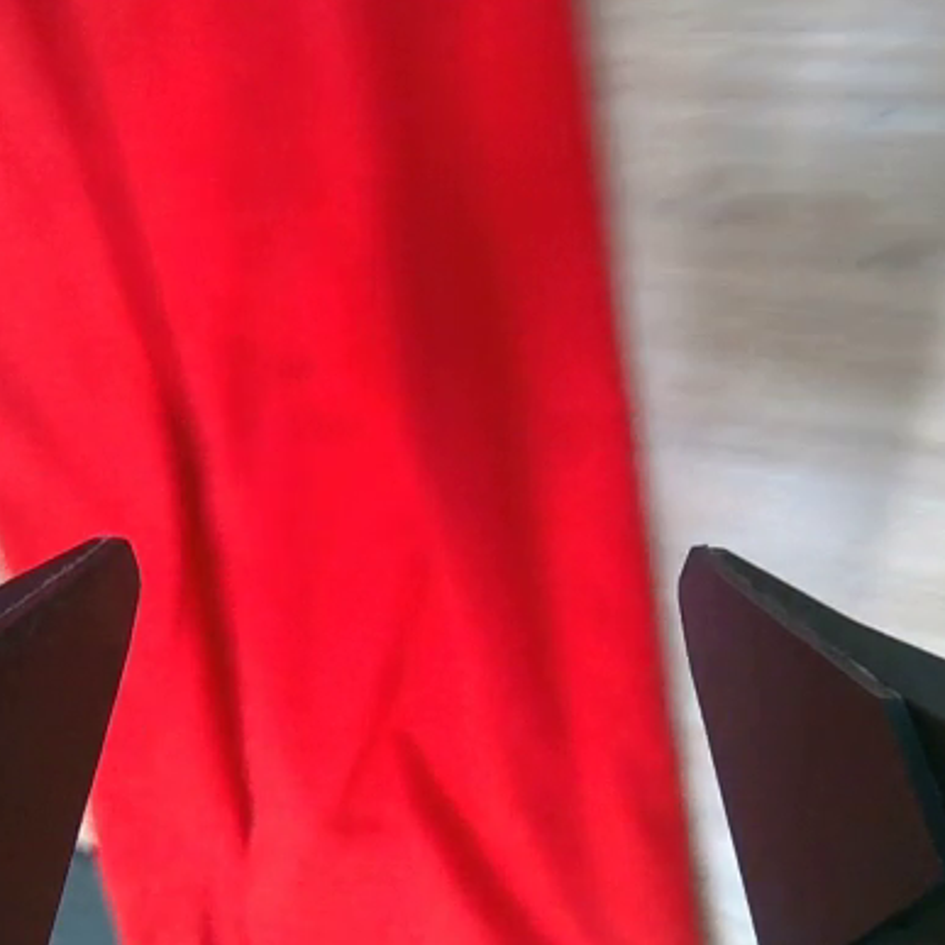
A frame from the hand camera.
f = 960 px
### sideways offset the red cloth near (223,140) vs gripper
(A) 0.04 meters left
(B) 0.04 meters right
A

### Along the gripper's pointing direction, how far is the fingertip plane from the red cloth?
(A) 0.11 meters
(B) 0.07 meters
(C) 0.04 meters
A

